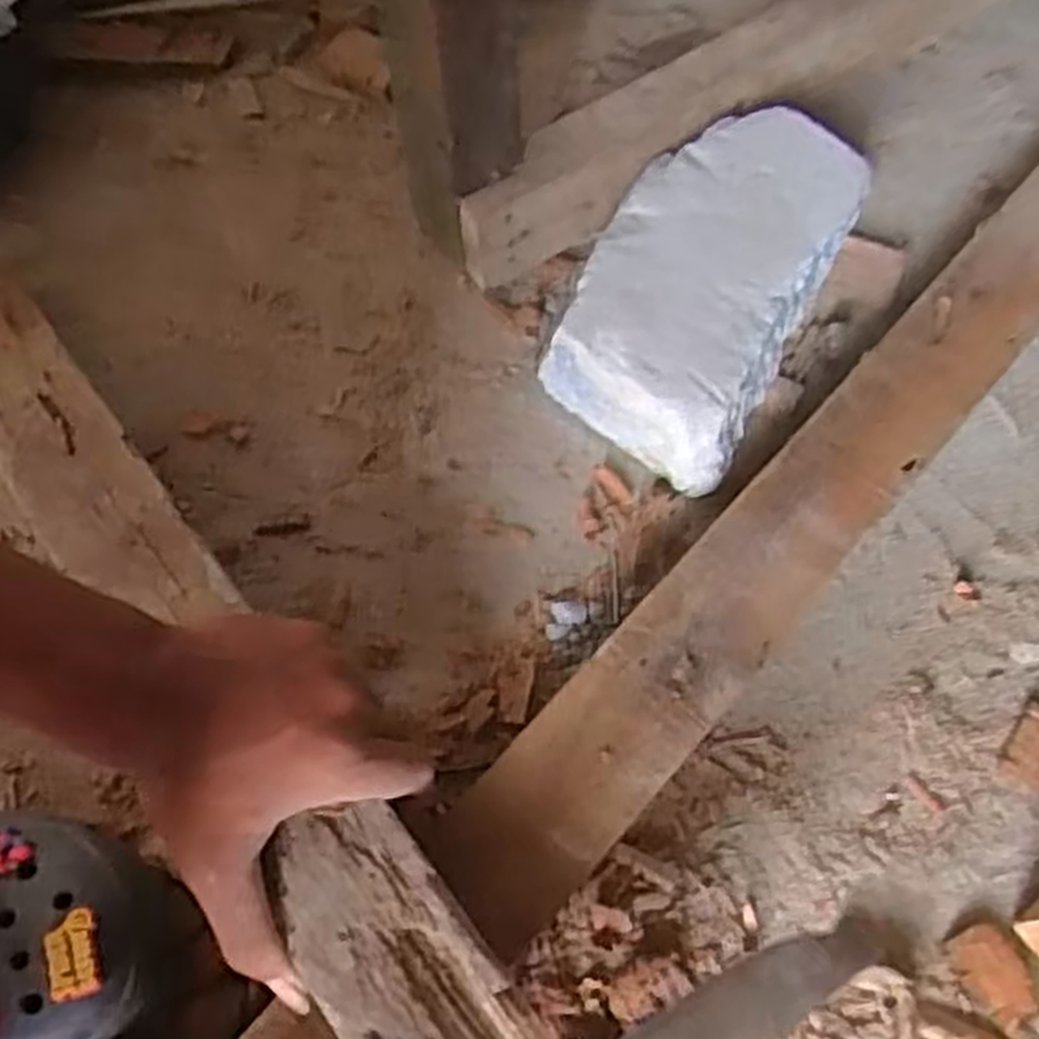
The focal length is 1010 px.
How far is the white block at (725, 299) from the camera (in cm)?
56.0
